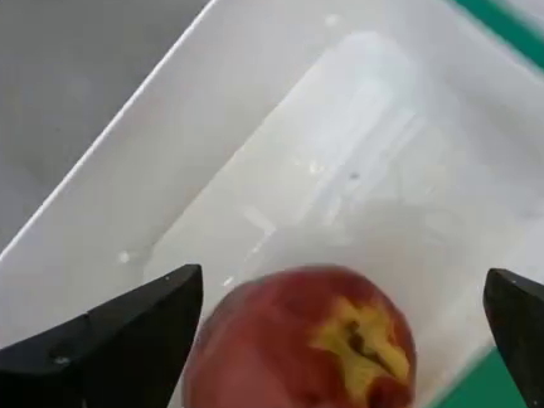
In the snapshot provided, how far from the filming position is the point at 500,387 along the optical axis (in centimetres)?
17.6

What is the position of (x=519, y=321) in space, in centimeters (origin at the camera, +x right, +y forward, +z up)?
(5.5, 8.6, -2.6)

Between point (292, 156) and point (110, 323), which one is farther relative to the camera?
point (292, 156)

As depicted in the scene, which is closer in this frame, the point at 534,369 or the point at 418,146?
the point at 534,369

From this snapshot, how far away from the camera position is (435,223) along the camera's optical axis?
0.593ft

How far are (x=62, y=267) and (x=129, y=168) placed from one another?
48mm

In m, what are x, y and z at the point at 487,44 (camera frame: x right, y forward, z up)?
(0.088, 0.160, 0.065)

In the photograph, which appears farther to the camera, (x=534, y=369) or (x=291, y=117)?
(x=291, y=117)

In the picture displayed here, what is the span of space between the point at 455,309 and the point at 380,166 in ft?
0.24

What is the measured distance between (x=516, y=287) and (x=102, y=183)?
14.3 centimetres

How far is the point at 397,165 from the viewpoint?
0.611ft

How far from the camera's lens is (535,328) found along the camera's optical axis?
80mm

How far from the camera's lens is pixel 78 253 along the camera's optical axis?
170 millimetres

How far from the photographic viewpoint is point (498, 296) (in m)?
0.10

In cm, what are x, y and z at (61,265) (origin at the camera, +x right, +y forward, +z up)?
(-8.3, 16.8, -2.4)

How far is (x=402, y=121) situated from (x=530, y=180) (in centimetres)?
6.2

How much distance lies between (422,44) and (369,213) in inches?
3.06

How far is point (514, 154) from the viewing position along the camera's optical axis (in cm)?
17.2

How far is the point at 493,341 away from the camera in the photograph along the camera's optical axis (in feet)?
0.58

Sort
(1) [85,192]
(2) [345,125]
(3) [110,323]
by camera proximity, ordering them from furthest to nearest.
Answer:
(2) [345,125] → (1) [85,192] → (3) [110,323]

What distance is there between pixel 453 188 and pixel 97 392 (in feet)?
0.54

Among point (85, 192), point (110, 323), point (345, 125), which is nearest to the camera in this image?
point (110, 323)

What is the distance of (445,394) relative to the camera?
7.16 inches
